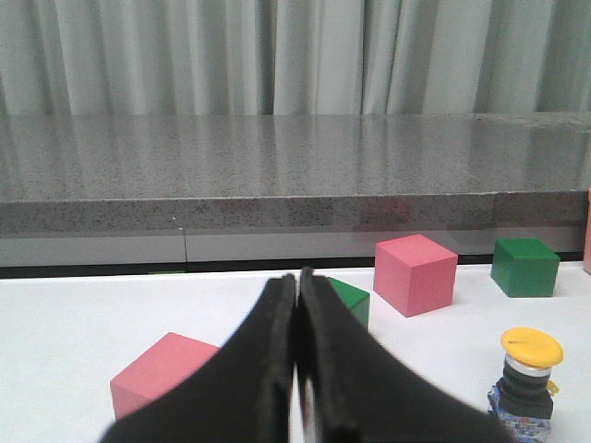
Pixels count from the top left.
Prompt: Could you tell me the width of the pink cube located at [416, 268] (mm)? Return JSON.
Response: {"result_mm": 81}

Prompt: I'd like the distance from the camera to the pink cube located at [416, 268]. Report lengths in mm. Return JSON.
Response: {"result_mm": 446}

